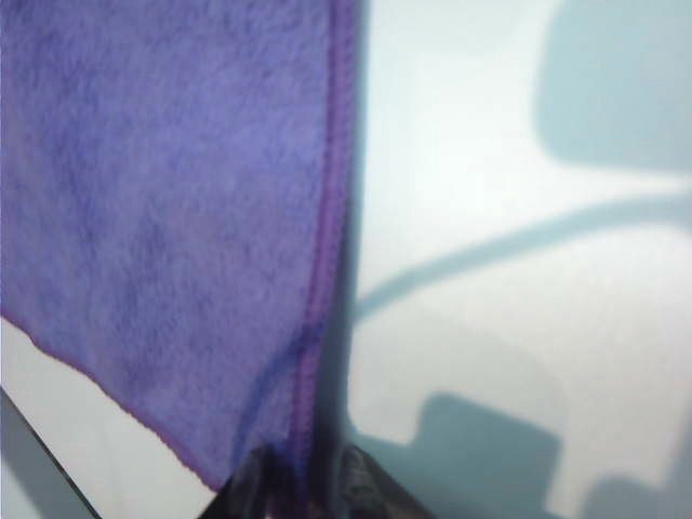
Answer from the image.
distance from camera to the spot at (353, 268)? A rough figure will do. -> Roughly 0.10 meters from the viewpoint.
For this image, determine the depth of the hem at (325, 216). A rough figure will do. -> I'd estimate 0.10 meters.
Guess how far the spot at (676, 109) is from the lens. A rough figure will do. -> The spot at (676, 109) sits about 0.06 meters away.
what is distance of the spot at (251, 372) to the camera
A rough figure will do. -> Somewhere near 0.12 meters.
